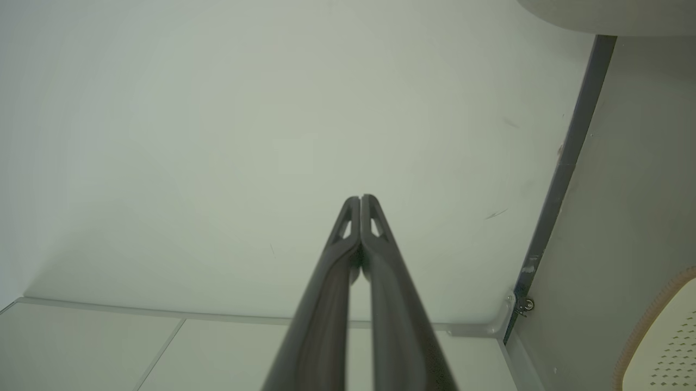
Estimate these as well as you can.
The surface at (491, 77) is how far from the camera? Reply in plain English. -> The range from the camera to the surface at (491, 77) is 622 millimeters.
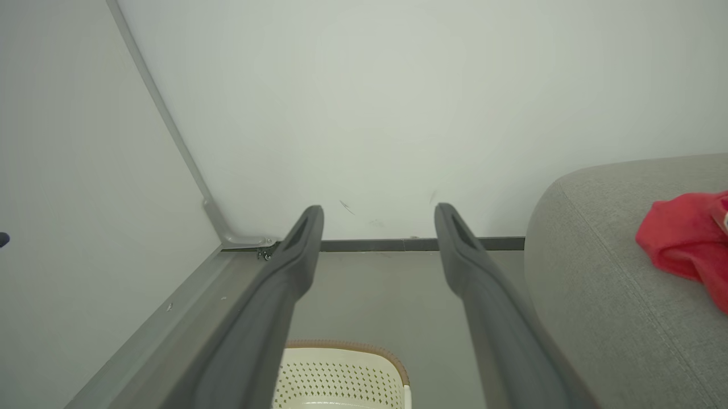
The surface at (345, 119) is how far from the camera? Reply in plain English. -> The range from the camera to the surface at (345, 119) is 730 millimeters.
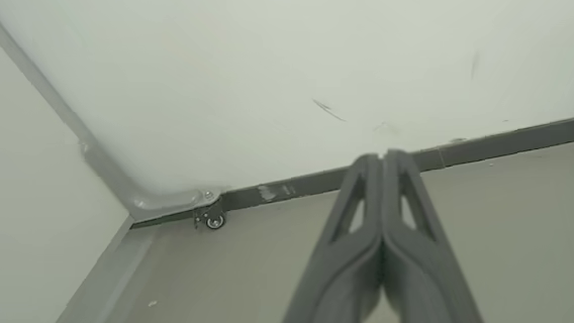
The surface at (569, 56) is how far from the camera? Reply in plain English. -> The range from the camera to the surface at (569, 56) is 711 millimeters.
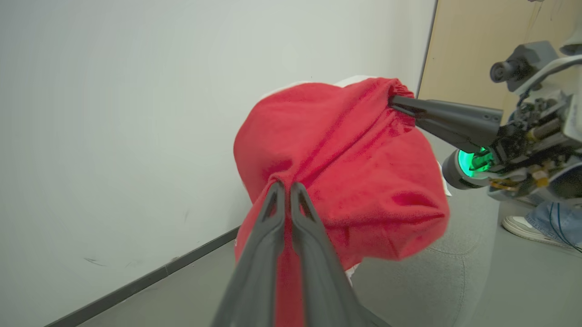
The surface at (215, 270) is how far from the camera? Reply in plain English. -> The range from the camera to the surface at (215, 270) is 789 millimeters.
